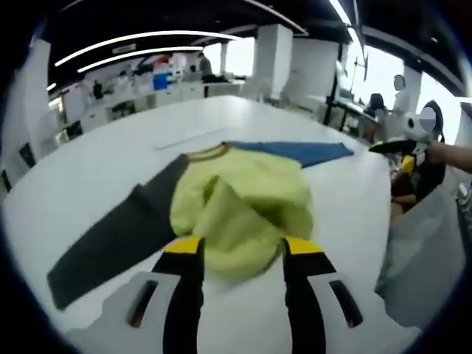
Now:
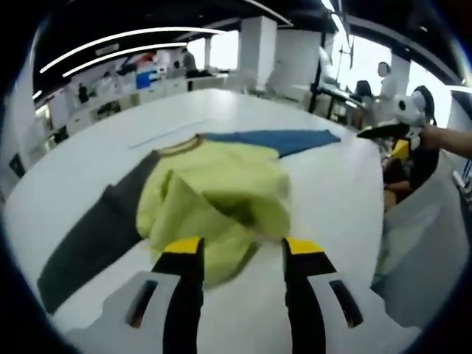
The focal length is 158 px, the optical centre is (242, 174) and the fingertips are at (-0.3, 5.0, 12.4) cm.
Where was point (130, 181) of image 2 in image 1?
[159, 182]
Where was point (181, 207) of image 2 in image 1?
[226, 209]
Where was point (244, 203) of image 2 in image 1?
[277, 207]
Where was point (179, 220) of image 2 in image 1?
[223, 221]
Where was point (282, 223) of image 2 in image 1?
[307, 227]
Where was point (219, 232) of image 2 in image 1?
[256, 232]
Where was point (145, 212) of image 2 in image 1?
[181, 212]
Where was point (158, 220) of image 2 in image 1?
[202, 220]
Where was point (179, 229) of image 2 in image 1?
[224, 229]
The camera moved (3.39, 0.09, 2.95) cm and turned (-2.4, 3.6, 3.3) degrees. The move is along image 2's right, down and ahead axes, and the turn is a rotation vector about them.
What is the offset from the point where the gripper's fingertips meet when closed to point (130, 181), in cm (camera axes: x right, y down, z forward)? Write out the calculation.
In image 1: (159, 182)
Lens distortion: too large to triangulate
Depth: about 25.4 cm
Right of the camera: about -22.2 cm
Down from the camera: about 1.3 cm
Offset = (right, down, depth) - fingertips = (-22.2, 1.3, 25.4) - (-0.3, 5.0, 12.4) = (-21.9, -3.7, 13.0) cm
Is that point where the fingertips would close? no
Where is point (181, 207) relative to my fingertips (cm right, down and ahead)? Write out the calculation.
In image 1: (226, 209)
Lens distortion: too large to triangulate
Depth: about 14.7 cm
Right of the camera: about -6.1 cm
Down from the camera: about 3.3 cm
Offset = (right, down, depth) - fingertips = (-6.1, 3.3, 14.7) - (-0.3, 5.0, 12.4) = (-5.8, -1.7, 2.3) cm
Is that point where the fingertips would close? no
